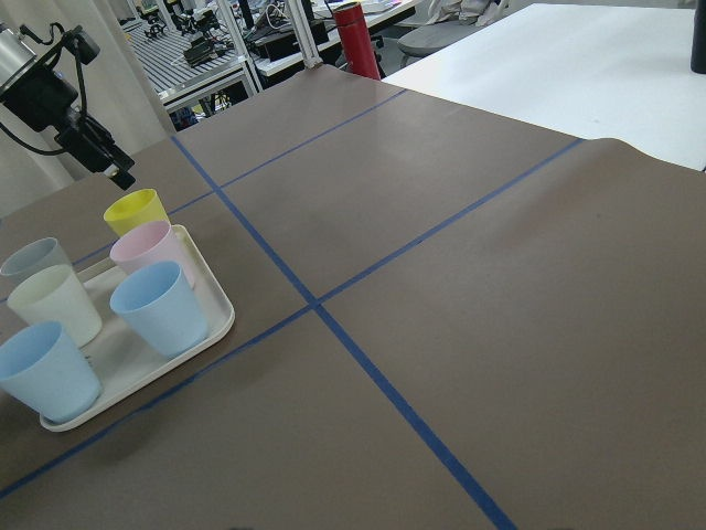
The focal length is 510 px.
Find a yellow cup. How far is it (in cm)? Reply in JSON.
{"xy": [140, 207], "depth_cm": 70.4}
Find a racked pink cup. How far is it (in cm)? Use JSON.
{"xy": [150, 243], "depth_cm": 62.3}
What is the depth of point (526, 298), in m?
0.463
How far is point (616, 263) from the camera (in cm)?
46.2
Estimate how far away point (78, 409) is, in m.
0.509
